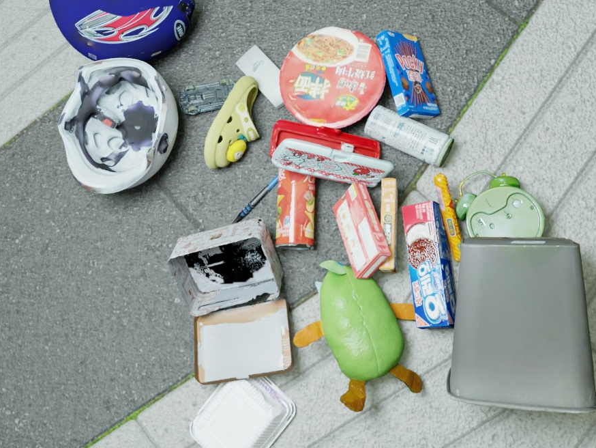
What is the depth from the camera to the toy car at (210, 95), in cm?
123.9
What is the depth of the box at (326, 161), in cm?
106.3
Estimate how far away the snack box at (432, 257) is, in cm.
103.4
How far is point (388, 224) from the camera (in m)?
1.05
